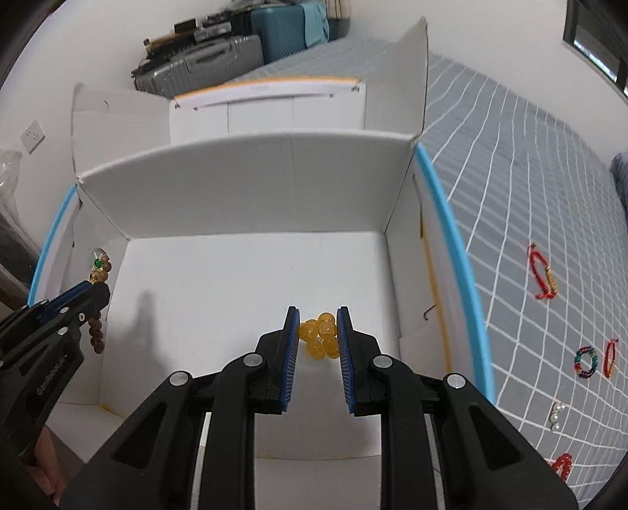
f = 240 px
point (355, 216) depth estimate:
9.2 inches
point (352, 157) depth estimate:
6.8 inches
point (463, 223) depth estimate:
10.8 inches
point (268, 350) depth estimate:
3.3 inches
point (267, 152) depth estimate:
6.5 inches
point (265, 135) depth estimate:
6.0 inches
